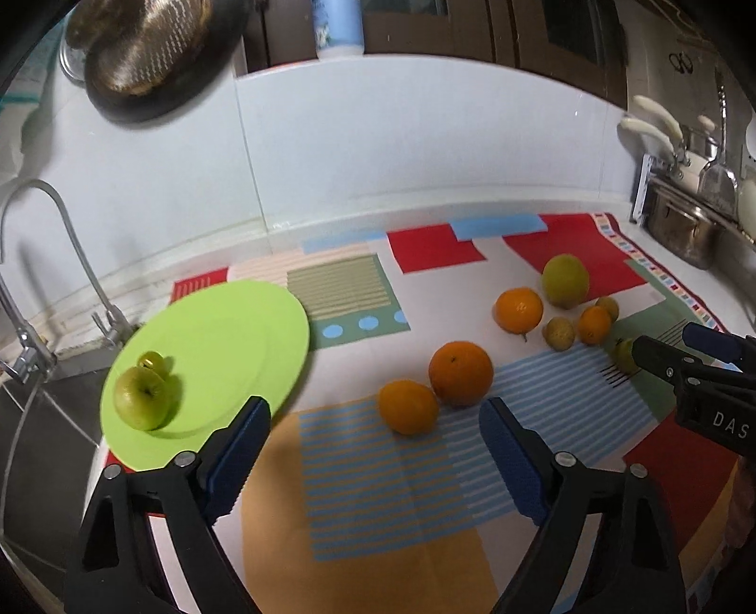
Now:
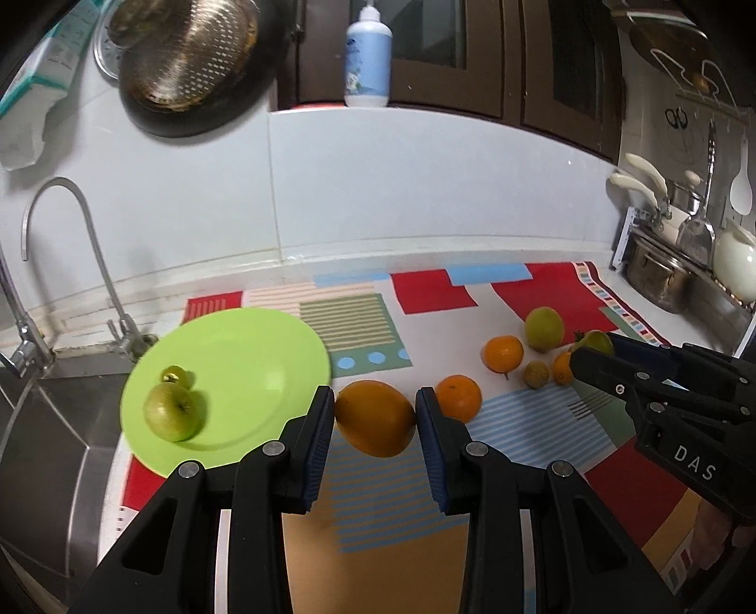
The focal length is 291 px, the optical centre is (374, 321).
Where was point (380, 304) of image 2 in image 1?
[375, 265]
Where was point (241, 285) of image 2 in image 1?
[227, 261]
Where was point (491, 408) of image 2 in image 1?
[505, 377]
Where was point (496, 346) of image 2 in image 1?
[511, 302]
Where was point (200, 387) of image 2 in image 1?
[177, 371]
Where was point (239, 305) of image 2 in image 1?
[224, 282]
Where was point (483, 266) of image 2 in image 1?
[491, 218]
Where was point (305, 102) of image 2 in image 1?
[276, 64]
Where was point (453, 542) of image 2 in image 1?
[456, 552]
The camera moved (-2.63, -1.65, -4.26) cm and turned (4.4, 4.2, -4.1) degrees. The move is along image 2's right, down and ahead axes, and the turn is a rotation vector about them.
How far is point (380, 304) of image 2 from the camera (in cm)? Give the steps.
In image 1: (375, 265)
Lens distortion: small
With the camera's turn undone = (375, 265) rotated by (-4.4, -4.2, 4.1) degrees = (357, 287)
Disparity in x = 357 − 380 = -23 px
Pixels from centre = 357 − 374 = -17 px
Depth = (focal length × move right − pixels from centre × move ahead) ÷ disparity = (291 × (-2.63) − (-17) × (-4.26)) ÷ (-23) = (-765.33 − 72.42) ÷ (-23) = -837.75 ÷ (-23) = 36.4 cm
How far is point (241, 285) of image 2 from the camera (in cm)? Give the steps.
In image 1: (227, 261)
Lens distortion: too large to triangulate
Depth ≈ 37.0 cm
